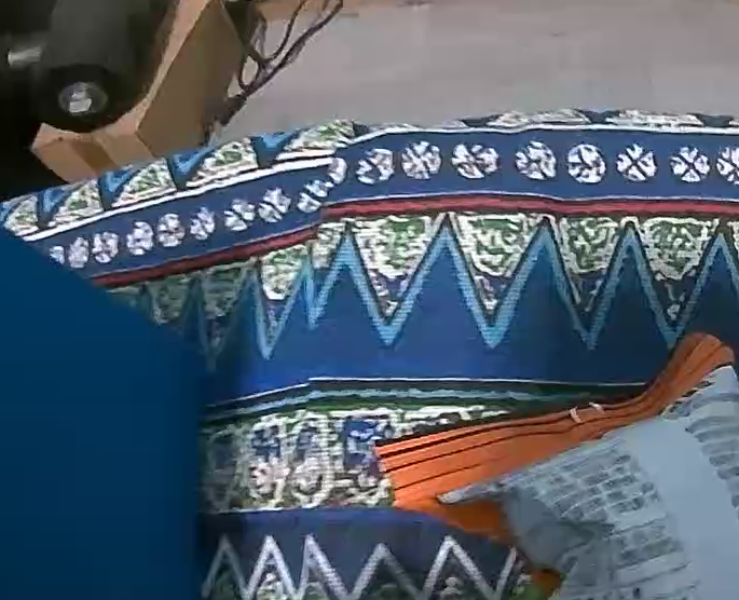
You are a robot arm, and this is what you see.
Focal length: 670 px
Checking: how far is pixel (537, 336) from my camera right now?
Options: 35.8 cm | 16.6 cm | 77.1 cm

16.6 cm

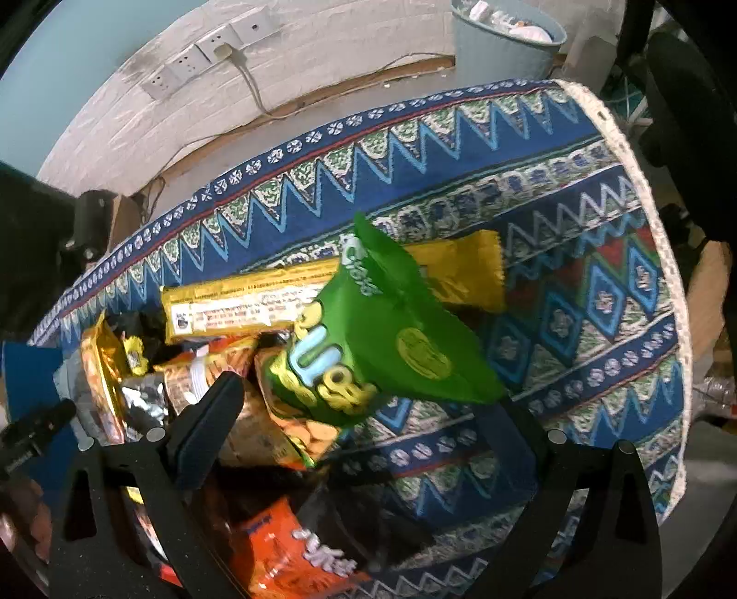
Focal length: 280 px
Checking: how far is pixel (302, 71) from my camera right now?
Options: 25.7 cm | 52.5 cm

52.5 cm

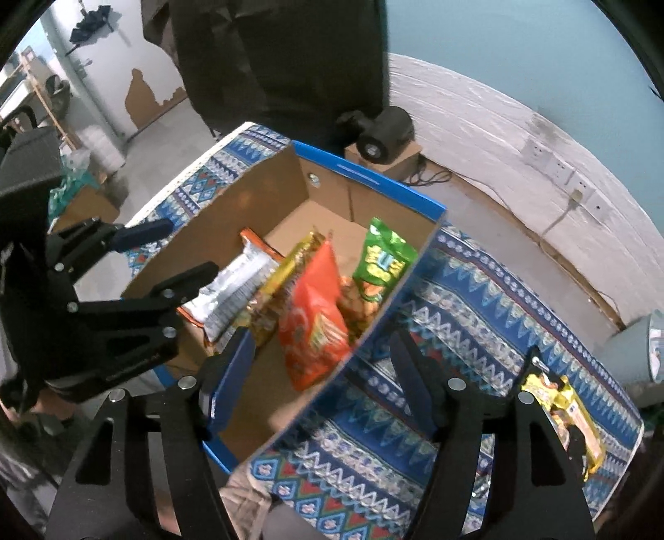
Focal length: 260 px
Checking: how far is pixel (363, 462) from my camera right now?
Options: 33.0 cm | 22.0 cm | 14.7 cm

22.0 cm

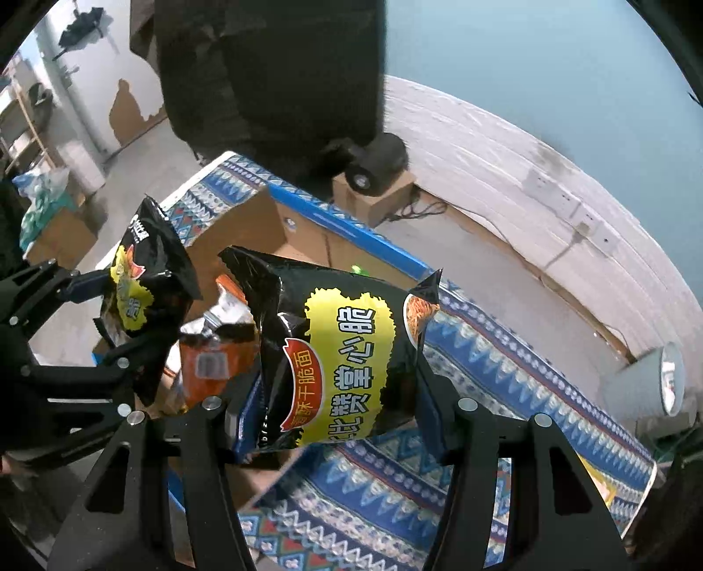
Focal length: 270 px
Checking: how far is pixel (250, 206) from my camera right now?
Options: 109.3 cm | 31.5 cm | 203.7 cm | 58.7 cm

31.5 cm

